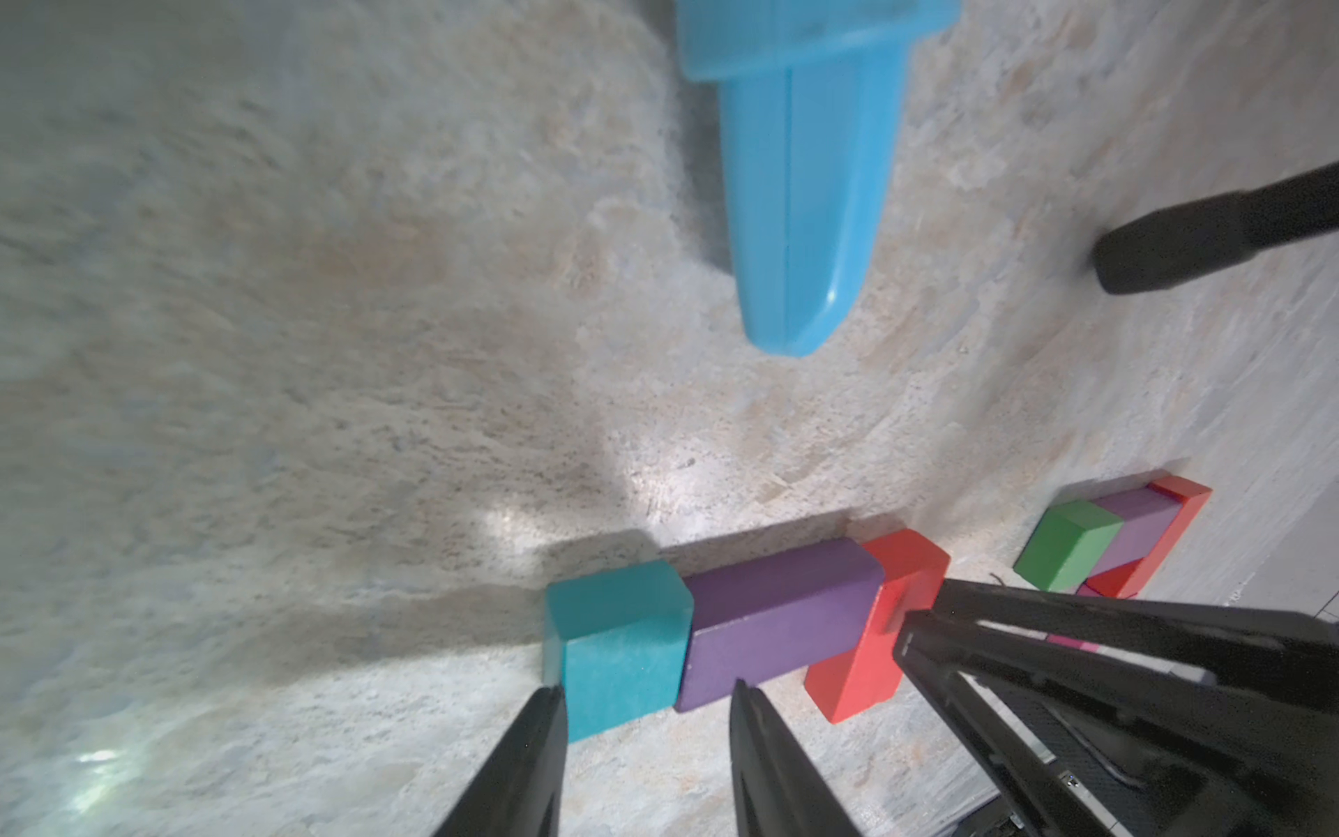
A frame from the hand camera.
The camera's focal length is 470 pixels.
Operator: Can you measure the purple block at x=778, y=608 to the teal block at x=621, y=614?
Robot: approximately 4.0cm
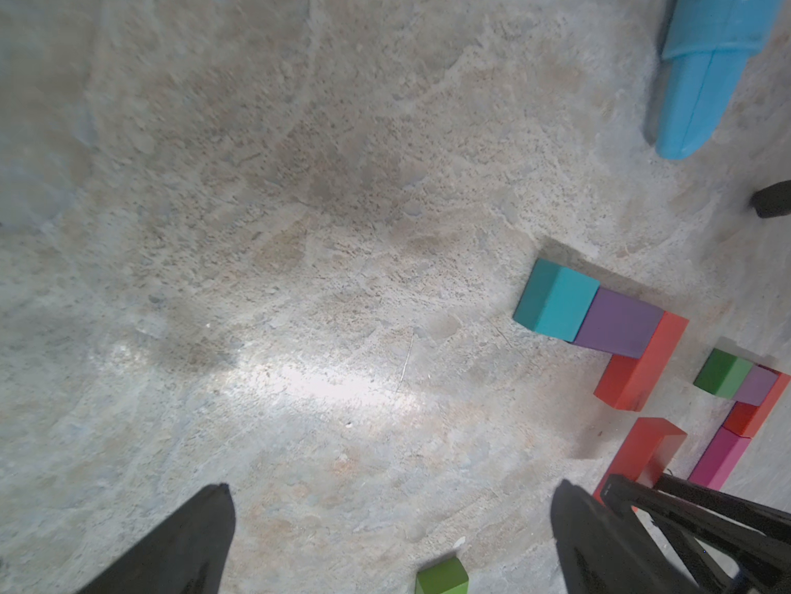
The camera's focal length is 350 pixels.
Operator: Can you measure the red block at x=629, y=379 to the green square at x=725, y=371?
Robot: approximately 11.1cm
